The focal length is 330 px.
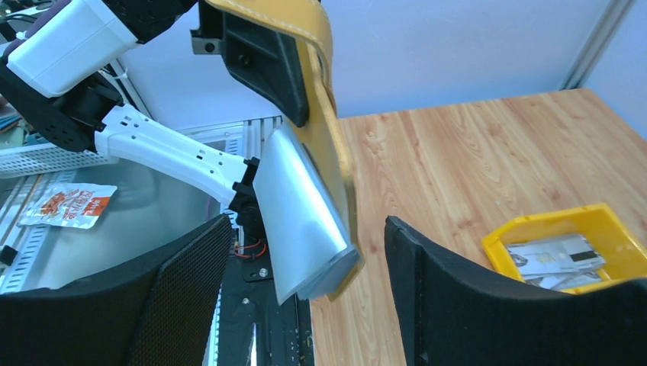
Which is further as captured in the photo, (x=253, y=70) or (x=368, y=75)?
(x=368, y=75)

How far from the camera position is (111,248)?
590 millimetres

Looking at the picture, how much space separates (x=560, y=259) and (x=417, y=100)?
0.455 meters

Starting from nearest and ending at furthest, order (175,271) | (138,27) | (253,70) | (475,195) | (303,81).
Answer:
1. (175,271)
2. (303,81)
3. (253,70)
4. (138,27)
5. (475,195)

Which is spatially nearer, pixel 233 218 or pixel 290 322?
pixel 290 322

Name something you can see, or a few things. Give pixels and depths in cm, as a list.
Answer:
- cards (552, 257): 49.8 cm
- holder (324, 91): 14.2 cm

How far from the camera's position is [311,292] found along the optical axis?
0.615ft

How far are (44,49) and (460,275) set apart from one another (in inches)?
16.84

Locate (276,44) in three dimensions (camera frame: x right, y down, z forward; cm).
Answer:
(-2.2, -6.9, 16.5)

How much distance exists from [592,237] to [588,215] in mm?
48

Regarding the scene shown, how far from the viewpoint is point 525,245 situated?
0.518m

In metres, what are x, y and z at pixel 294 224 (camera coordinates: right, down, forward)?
(-0.014, 0.024, 0.179)

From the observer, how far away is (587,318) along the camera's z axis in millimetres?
41

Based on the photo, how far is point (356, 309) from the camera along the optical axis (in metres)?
0.492

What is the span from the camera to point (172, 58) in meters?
0.650

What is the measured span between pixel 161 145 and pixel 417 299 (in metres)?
0.428

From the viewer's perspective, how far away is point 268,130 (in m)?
0.766

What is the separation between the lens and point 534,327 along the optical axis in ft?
0.163
